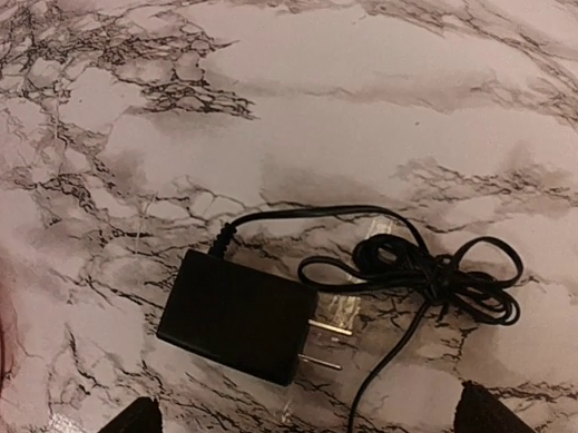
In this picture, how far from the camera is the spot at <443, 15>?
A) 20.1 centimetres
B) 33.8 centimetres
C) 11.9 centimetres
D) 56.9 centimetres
A
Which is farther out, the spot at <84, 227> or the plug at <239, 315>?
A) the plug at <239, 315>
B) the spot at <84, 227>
B
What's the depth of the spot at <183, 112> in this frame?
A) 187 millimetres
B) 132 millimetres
A
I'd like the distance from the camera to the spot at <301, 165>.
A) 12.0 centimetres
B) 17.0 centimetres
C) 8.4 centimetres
B
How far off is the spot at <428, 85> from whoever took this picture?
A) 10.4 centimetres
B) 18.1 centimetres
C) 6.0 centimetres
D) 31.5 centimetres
B
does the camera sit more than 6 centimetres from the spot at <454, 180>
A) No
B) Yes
B
